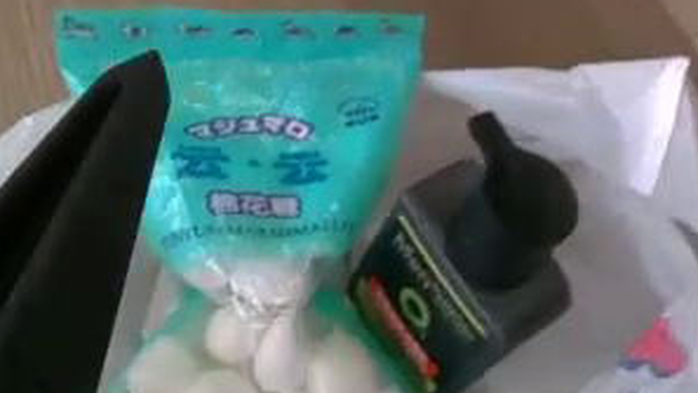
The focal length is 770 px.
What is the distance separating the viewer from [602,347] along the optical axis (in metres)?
0.264

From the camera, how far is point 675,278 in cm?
24.8

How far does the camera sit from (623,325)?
26.1 centimetres

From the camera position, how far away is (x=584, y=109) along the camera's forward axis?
249 millimetres

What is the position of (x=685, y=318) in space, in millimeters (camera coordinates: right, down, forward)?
(109, 40, 245)

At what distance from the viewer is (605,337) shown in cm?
26.4

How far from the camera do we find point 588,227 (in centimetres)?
25.4

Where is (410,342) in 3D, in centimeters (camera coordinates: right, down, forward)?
(2.1, 4.8, 25.8)

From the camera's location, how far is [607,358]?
26.5cm

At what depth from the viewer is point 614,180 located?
248 millimetres

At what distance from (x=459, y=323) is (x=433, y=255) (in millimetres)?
22

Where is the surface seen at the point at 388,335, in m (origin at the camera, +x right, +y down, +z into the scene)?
(0.014, 0.047, 0.266)

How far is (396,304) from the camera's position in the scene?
25.7 cm
